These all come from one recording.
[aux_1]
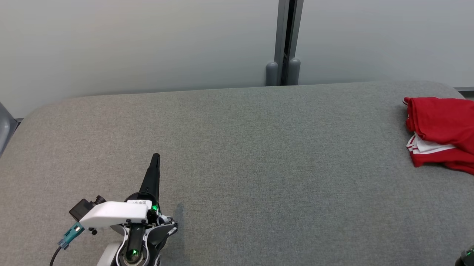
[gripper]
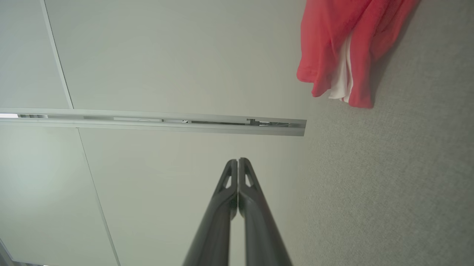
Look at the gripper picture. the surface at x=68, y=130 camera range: 29.5 inches
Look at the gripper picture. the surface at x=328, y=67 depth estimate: 9.2 inches
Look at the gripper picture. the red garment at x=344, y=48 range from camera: 8.7 inches
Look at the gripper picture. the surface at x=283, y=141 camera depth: 30.6 inches
